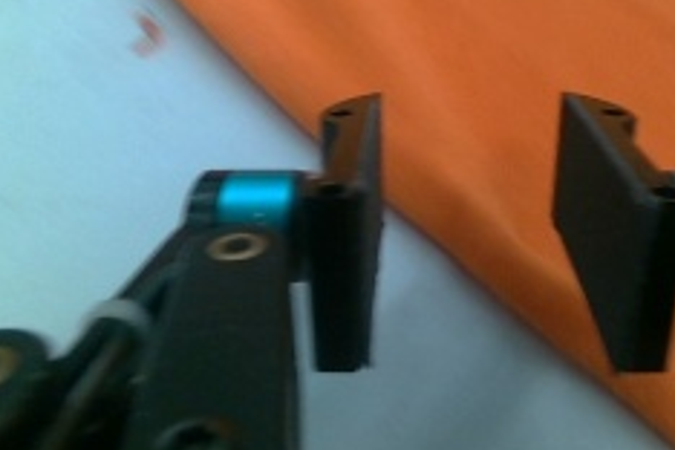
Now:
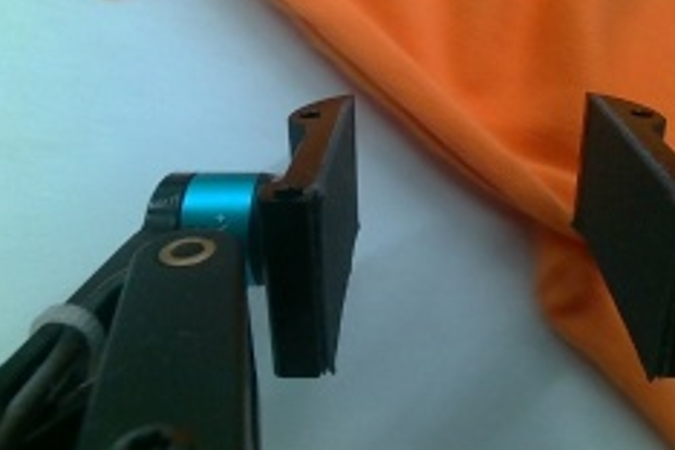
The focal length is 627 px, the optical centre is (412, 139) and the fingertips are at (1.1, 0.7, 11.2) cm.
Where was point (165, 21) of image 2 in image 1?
[196, 74]
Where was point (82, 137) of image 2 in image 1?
[123, 191]
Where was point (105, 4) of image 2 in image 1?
[140, 59]
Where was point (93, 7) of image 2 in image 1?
[129, 62]
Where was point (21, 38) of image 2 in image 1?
[60, 96]
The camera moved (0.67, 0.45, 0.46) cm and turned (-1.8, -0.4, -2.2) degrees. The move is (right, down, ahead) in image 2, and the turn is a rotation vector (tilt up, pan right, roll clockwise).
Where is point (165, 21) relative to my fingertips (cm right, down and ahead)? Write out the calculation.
Same point in image 1: (196, 74)
Lens distortion: small
With the camera's turn undone = (196, 74) rotated by (1.8, 0.4, 2.2) degrees = (203, 46)
Parallax in x = 203 − 165 = 38 px
Pixels from centre = 203 − 412 = -209 px
Depth = (focal length × move right − pixels from centre × move ahead) / parallax = (627 × 0.67 − (-209) × 0.46) / 38 = (420.09 − (-96.14)) / 38 = 516.23 / 38 = 13.6 cm
Right of the camera = (x − centre x) × depth / focal length = (165 − 412) × 13.6 / 627 = -5.4 cm
Down from the camera = (y − centre y) × depth / focal length = (21 − 139) × 13.6 / 627 = -2.6 cm
Offset = (right, down, depth) − fingertips = (-5.4, -2.6, 13.6) − (1.1, 0.7, 11.2) = (-6.5, -3.3, 2.4) cm
If I closed now, would that point be between the fingertips? no
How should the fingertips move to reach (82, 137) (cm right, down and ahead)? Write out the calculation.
Same point in image 1: (123, 191)
Lens distortion: small
With the camera's turn undone = (123, 191) rotated by (1.8, 0.4, 2.2) degrees = (127, 160)
Parallax in x = 127 − 82 = 45 px
Pixels from centre = 127 − 412 = -285 px
Depth = (focal length × move right − pixels from centre × move ahead) / parallax = (627 × 0.67 − (-285) × 0.46) / 45 = (420.09 − (-131.1)) / 45 = 551.19 / 45 = 12.2 cm
Right of the camera = (x − centre x) × depth / focal length = (82 − 412) × 12.2 / 627 = -6.4 cm
Down from the camera = (y − centre y) × depth / focal length = (137 − 139) × 12.2 / 627 = 0.0 cm
Offset = (right, down, depth) − fingertips = (-6.4, 0.0, 12.2) − (1.1, 0.7, 11.2) = (-7.5, -0.7, 1.0) cm
If I closed now, would that point be between the fingertips? no
